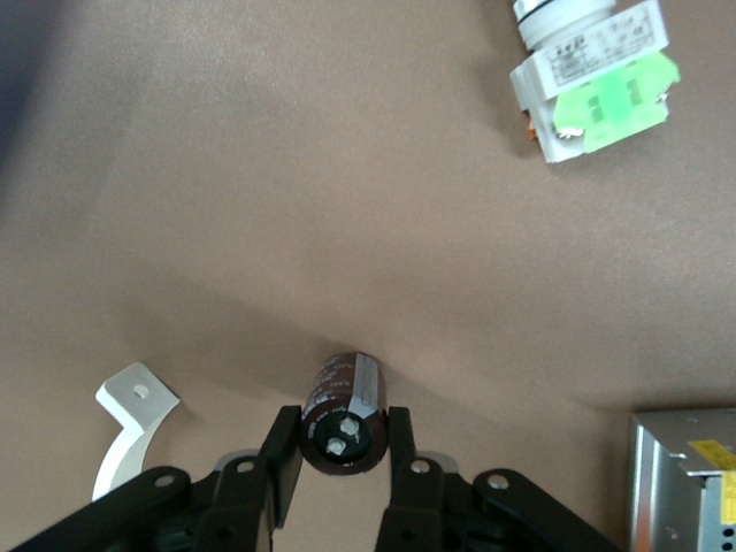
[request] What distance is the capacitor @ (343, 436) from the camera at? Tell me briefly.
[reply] The estimated depth of the capacitor @ (343, 436) from the camera is 0.147 m.
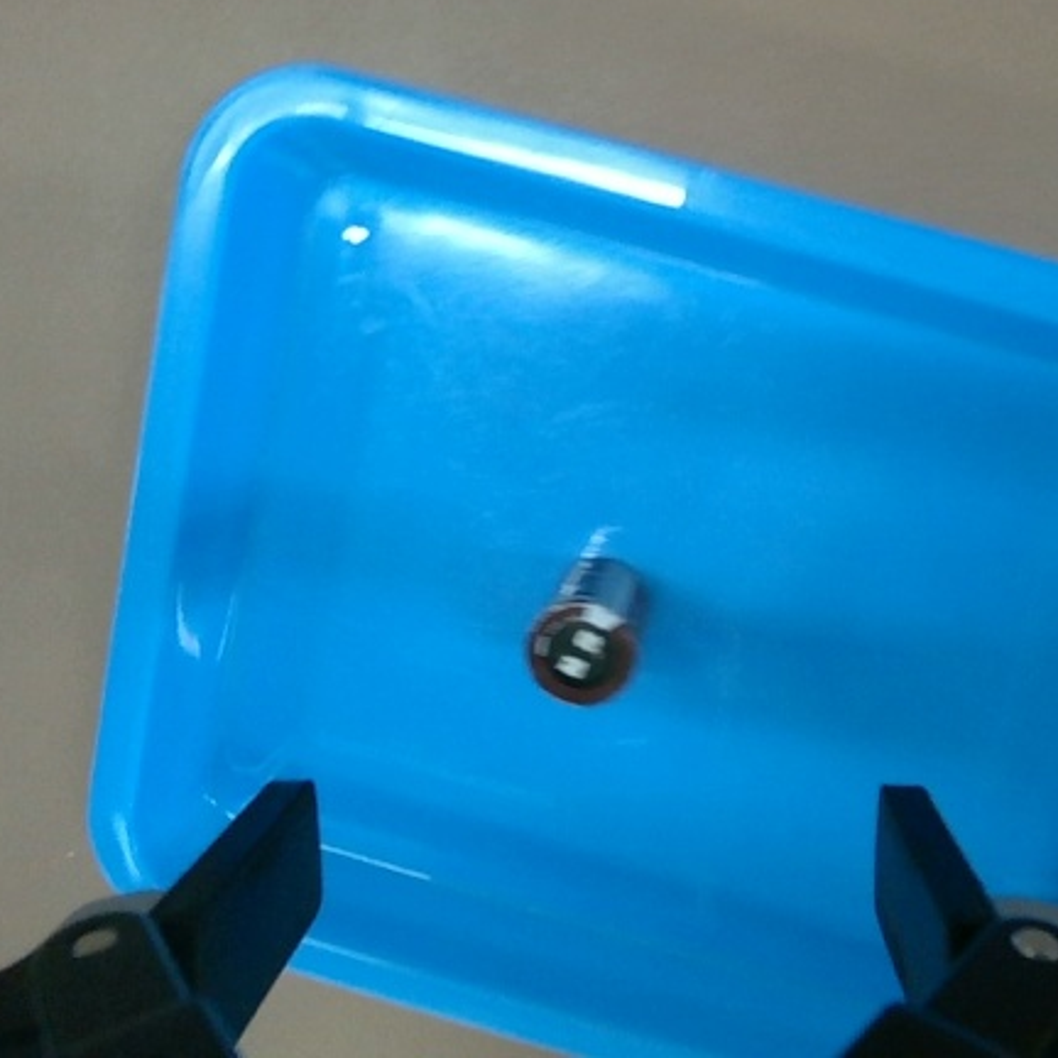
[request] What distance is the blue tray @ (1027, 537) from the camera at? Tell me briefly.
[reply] The estimated depth of the blue tray @ (1027, 537) from the camera is 0.280 m.
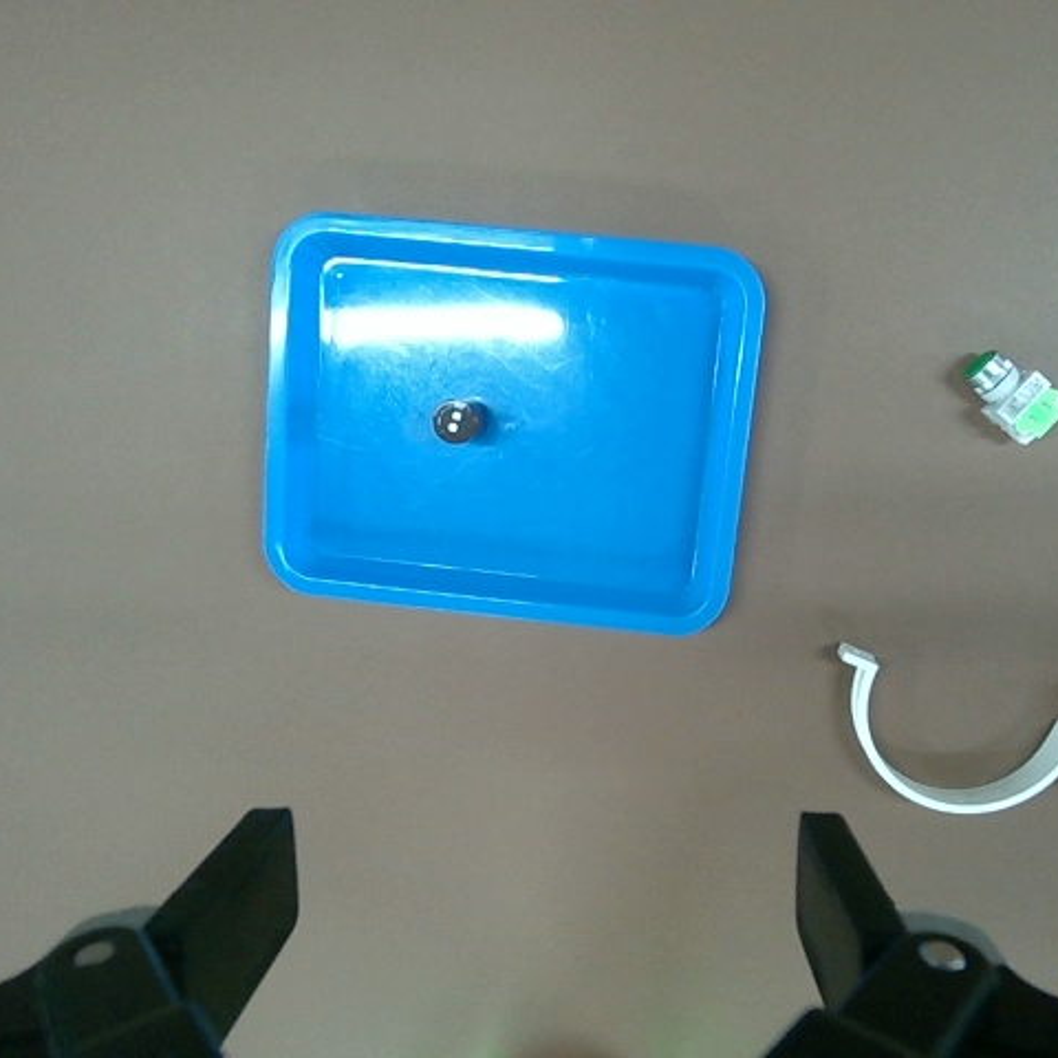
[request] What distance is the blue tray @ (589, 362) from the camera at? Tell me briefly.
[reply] The estimated depth of the blue tray @ (589, 362) from the camera is 0.600 m.
